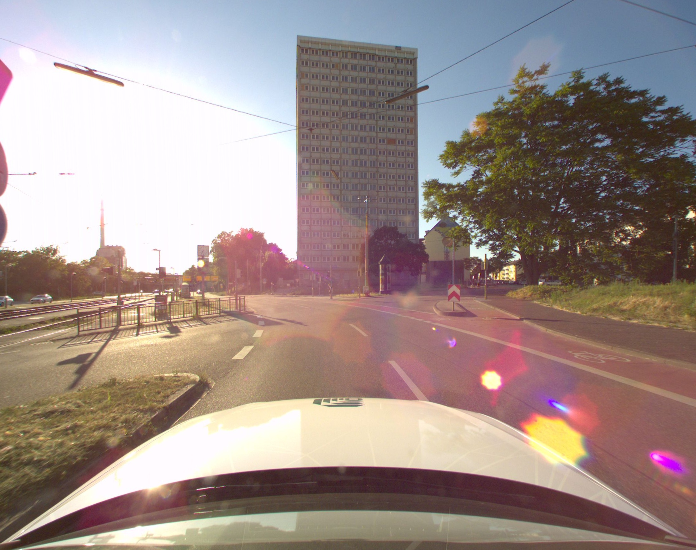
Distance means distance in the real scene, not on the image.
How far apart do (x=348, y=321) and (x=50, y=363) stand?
356 inches

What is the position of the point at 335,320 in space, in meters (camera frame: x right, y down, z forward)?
(-0.59, 1.92, 12.85)

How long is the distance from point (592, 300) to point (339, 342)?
38.9 feet

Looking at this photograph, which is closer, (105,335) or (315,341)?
(315,341)

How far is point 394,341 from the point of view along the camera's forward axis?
26.1ft

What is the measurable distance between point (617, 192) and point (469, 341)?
2423 centimetres

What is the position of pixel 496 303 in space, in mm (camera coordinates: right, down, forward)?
(8275, 1613, 17433)

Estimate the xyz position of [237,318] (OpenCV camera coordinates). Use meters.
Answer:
(-5.55, 2.13, 14.76)

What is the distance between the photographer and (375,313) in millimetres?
15375

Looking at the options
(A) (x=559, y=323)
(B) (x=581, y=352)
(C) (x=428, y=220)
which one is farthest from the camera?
(C) (x=428, y=220)

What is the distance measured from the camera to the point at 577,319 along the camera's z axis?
10.4m

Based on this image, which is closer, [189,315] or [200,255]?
[189,315]

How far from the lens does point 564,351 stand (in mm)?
6532

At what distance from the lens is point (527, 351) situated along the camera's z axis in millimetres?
6579

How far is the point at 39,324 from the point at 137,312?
6.86 m

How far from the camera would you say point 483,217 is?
86.6 ft

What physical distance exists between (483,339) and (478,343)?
1.55 ft

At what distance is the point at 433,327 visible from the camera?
33.0 ft

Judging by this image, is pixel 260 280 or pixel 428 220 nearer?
pixel 428 220

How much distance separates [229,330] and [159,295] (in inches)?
581

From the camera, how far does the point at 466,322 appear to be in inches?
431

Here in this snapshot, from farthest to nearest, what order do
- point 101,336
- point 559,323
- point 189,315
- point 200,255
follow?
point 200,255 → point 189,315 → point 101,336 → point 559,323

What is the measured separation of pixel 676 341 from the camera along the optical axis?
22.0ft
